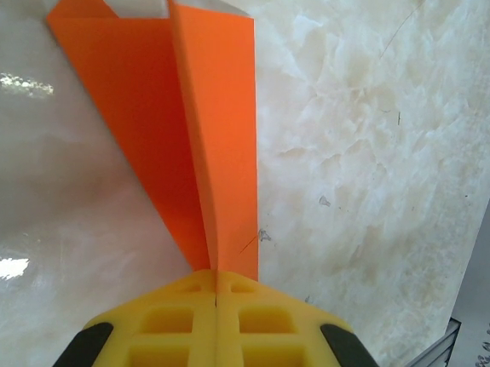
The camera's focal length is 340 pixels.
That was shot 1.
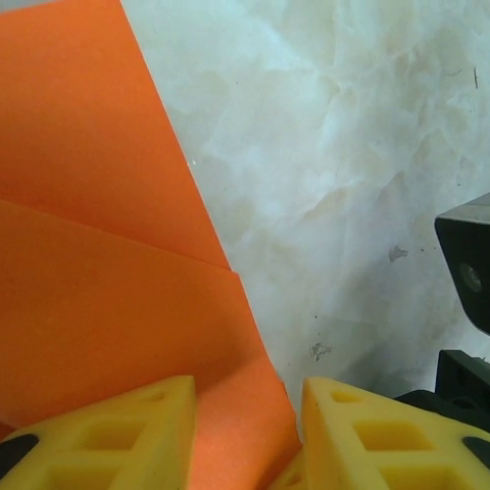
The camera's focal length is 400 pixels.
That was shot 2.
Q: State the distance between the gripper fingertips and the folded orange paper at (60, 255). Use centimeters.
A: 5.3
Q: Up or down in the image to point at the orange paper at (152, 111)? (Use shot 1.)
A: up
